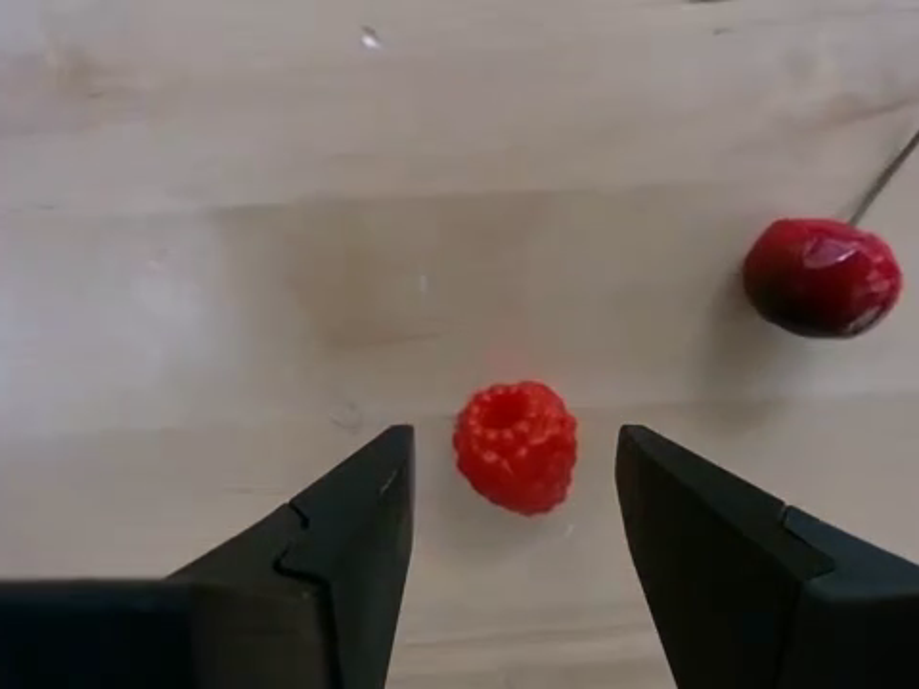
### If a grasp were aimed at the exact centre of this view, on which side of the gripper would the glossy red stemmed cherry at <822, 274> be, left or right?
right

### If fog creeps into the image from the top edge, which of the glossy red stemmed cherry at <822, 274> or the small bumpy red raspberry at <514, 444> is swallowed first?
the glossy red stemmed cherry

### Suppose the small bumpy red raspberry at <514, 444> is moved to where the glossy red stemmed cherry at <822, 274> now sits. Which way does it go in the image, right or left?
right

